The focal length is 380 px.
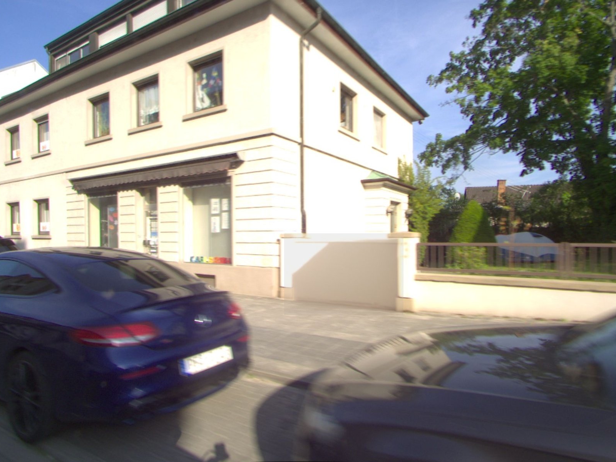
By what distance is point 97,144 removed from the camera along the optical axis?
1285 cm

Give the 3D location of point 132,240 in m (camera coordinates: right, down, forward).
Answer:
(-5.57, 0.30, 11.80)

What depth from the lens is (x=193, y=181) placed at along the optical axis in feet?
34.3

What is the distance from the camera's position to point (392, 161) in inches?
623

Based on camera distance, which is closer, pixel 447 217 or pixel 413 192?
pixel 413 192

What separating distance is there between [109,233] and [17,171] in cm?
690

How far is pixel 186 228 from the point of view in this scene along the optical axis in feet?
35.7

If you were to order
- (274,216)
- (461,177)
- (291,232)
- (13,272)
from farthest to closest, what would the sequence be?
(461,177), (291,232), (274,216), (13,272)

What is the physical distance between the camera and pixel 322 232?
10832mm

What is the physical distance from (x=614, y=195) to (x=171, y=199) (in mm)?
16078

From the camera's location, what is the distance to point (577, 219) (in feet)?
67.9

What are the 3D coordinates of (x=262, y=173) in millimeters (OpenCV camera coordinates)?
(-1079, -1326, 9012)

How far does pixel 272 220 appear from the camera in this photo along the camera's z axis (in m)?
8.88

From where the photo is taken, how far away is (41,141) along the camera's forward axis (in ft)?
50.6

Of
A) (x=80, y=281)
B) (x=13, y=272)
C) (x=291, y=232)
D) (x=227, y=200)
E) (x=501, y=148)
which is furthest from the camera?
(x=501, y=148)

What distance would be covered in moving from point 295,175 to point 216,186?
2.59m

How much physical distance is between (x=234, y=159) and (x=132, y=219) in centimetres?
478

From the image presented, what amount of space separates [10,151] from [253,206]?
1460 cm

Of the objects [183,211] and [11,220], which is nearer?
[183,211]

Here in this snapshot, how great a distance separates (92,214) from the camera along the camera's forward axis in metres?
13.5

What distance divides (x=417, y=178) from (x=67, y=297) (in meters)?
15.2

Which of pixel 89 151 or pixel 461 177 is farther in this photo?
pixel 461 177

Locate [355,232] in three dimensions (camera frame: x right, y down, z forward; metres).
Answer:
(1.60, 0.04, 12.77)
